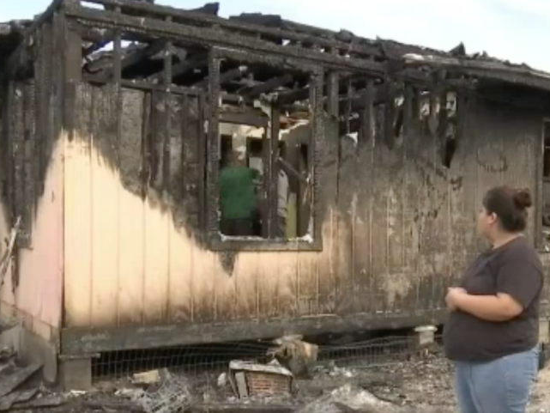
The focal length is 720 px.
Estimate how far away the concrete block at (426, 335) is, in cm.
830.5
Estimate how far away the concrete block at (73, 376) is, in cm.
604.7
